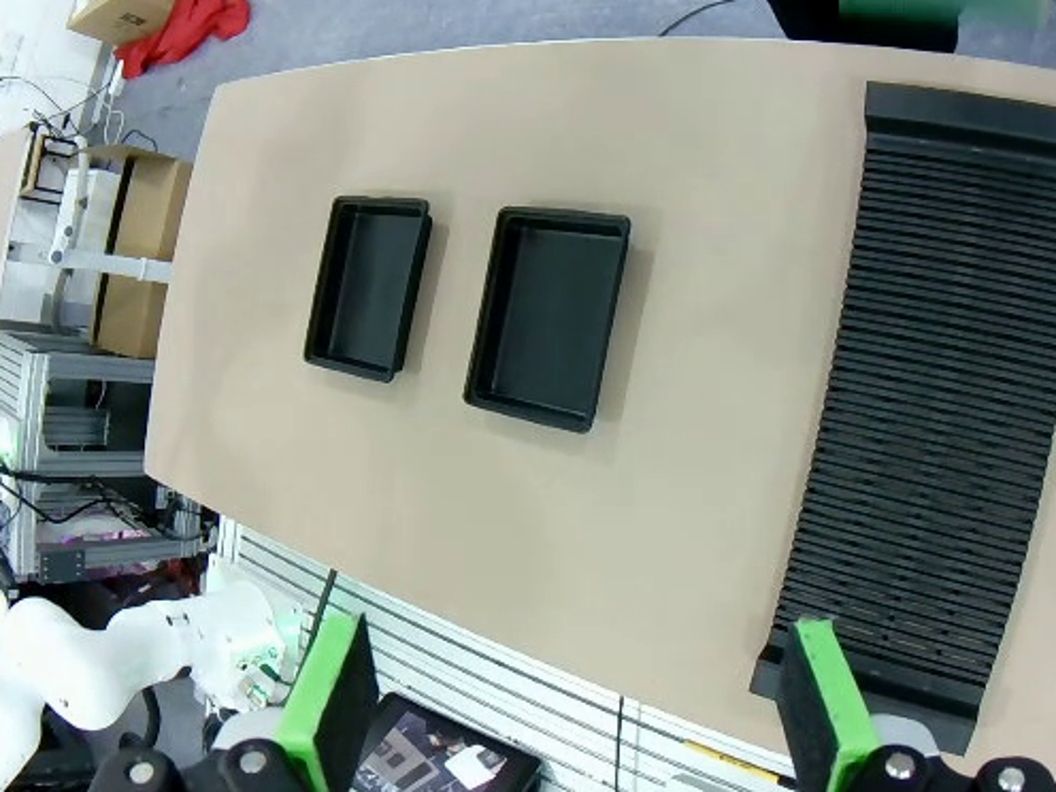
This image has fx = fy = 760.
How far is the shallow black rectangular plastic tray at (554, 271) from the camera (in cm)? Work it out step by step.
True size ≈ 18.9 cm
Opposite edges: (527, 418), (566, 211)
Size in pixels = √((566 − 527)² + (418 − 211)²) = 211 px
Depth = focal length × true size ÷ size in pixels = 760 × 18.9 ÷ 211 = 68.1 cm
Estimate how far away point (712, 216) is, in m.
0.623
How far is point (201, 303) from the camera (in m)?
0.969
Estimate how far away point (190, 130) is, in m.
2.432
